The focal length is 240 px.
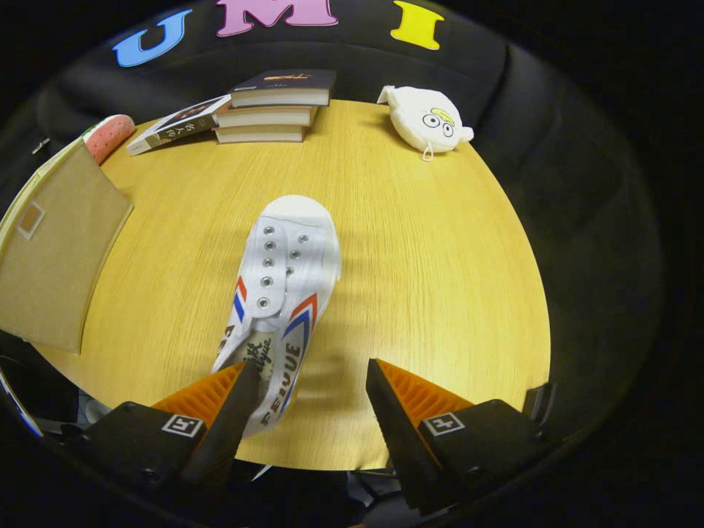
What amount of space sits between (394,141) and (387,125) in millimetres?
81

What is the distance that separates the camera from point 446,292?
25.4cm

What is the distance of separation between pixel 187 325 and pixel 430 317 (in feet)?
0.83

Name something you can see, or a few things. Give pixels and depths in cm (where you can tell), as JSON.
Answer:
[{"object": "white canvas shoe", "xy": [281, 286], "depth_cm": 17.9}, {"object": "white plush toy", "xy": [430, 121], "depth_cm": 32.8}, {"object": "brown cardboard storage box", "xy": [52, 249]}, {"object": "round wooden table", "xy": [426, 293], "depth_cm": 25.0}]

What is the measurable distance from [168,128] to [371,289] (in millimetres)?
495

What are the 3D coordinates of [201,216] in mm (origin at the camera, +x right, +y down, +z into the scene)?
(-191, -73, 261)

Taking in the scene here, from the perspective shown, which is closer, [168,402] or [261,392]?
[168,402]

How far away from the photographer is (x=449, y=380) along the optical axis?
0.673 feet

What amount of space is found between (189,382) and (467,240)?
0.38 metres

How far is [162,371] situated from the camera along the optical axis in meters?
0.16

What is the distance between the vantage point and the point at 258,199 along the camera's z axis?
0.28 meters

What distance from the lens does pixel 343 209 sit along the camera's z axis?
292 mm

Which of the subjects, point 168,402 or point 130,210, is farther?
point 130,210

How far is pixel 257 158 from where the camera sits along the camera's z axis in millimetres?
330

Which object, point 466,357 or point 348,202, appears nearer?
point 466,357

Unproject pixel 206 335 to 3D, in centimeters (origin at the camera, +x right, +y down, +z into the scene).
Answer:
(-14.0, 8.0, 19.4)

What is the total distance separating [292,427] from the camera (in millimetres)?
165

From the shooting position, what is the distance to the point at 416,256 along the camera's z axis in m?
0.27
